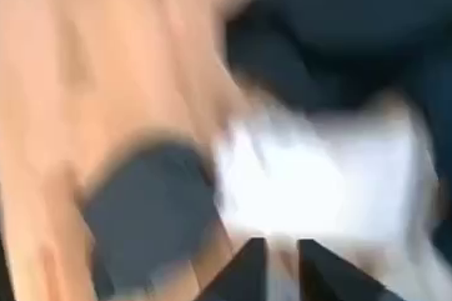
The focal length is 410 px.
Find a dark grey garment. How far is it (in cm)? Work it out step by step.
Position in the image: (150, 215)
Opposite edges: (93, 233), (214, 197)
Apparent size = √((214 − 93)² + (233 − 197)²) = 126 px
Physical size ≈ 10.4 cm
Depth = focal length × physical size ÷ apparent size = 410 × 10.4 ÷ 126 = 33.8 cm
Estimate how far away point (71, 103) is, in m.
0.391
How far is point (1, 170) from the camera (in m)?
0.402
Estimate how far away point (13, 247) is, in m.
0.390
